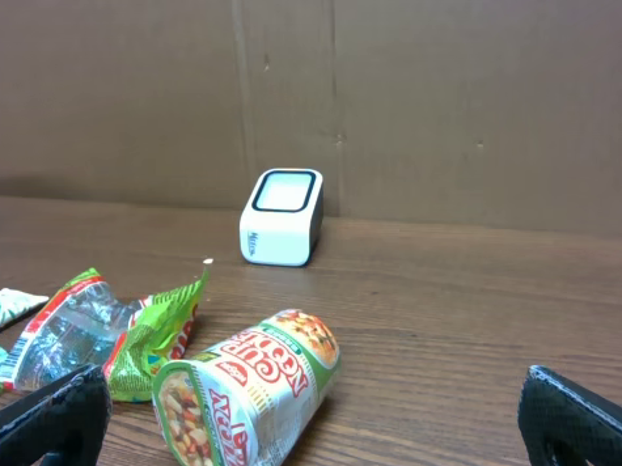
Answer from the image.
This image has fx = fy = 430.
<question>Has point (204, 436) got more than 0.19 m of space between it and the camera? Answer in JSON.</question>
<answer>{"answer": true}</answer>
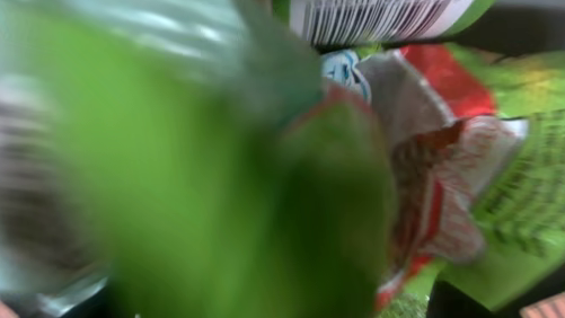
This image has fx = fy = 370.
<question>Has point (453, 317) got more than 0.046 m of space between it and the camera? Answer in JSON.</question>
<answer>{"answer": true}</answer>
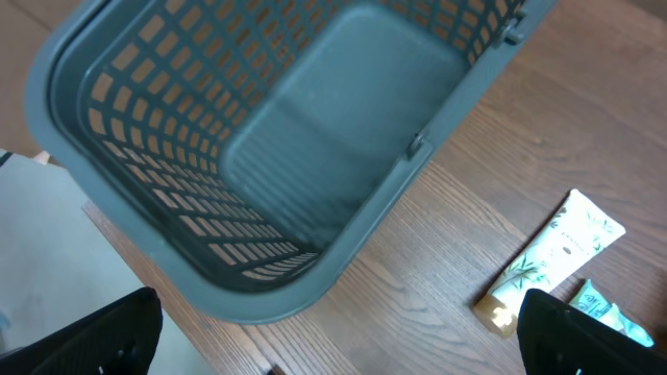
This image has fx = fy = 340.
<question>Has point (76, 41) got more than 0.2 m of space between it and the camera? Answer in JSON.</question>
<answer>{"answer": true}</answer>
